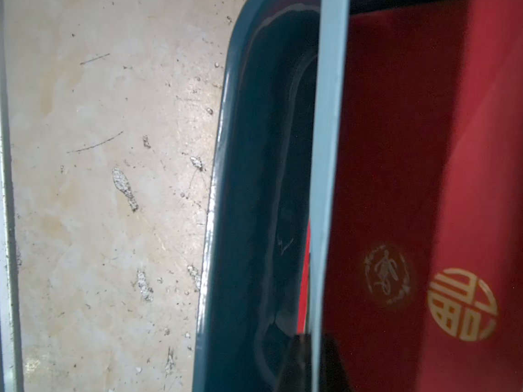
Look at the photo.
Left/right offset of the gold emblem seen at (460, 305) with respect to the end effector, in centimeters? 5.8 centimeters to the right.
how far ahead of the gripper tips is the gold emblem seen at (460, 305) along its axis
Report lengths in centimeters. Approx. 2.0 centimeters.
